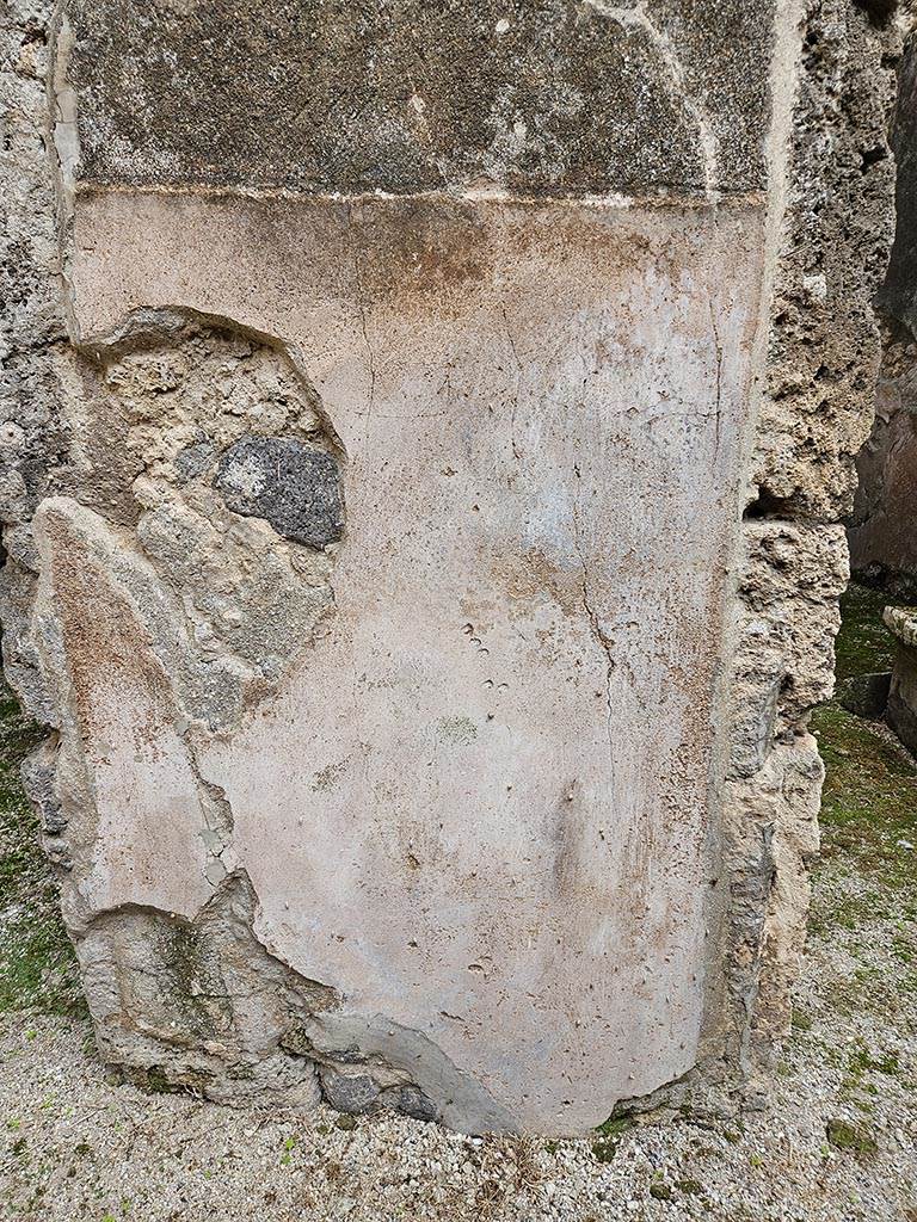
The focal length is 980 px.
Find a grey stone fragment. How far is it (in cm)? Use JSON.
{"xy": [284, 488], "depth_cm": 122.6}
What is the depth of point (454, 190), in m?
1.12
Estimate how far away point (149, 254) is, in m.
1.15
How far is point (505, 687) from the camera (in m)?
1.28
